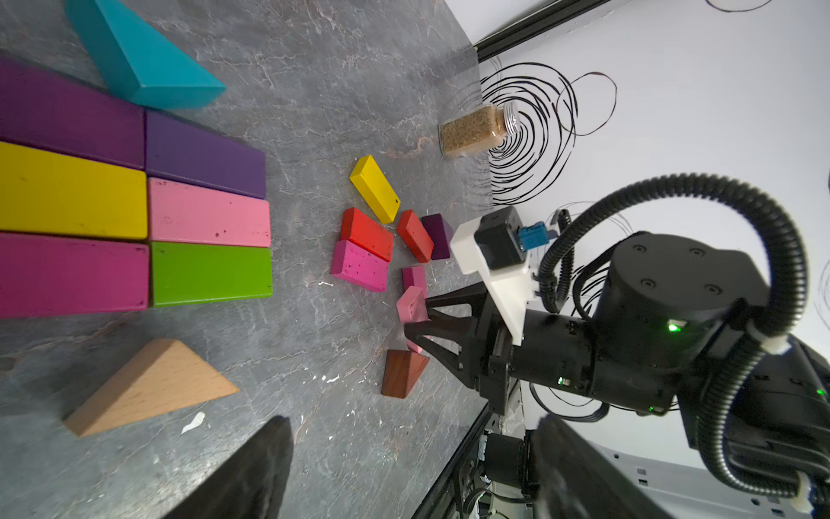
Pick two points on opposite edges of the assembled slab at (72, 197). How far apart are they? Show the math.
Physical span ≈ 3.0 cm
Edges: (70, 235), (76, 158)
Span in pixels = √((76 − 70)² + (235 − 158)²) = 77 px
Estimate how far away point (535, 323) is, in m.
0.234
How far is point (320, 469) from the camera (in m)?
0.221
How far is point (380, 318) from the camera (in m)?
0.298
